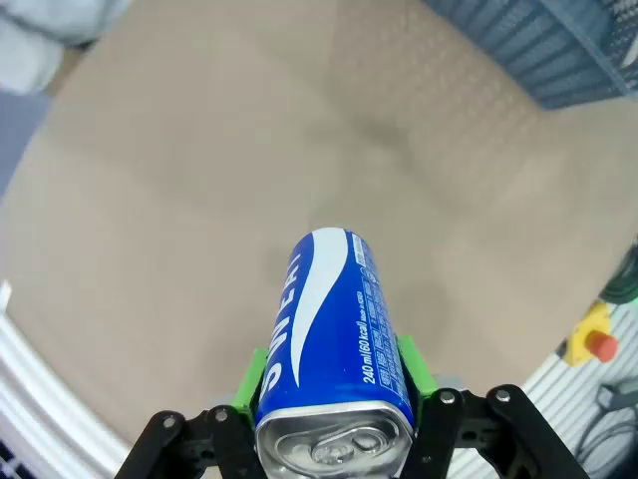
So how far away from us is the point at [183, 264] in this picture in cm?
32.1
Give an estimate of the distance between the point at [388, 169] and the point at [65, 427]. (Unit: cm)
50.8
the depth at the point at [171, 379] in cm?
34.0
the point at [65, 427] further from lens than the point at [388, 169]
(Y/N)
Y.
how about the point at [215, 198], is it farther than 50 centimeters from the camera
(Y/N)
N.
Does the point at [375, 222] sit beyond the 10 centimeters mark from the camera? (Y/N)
Y.
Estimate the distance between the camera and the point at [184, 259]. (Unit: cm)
32.0
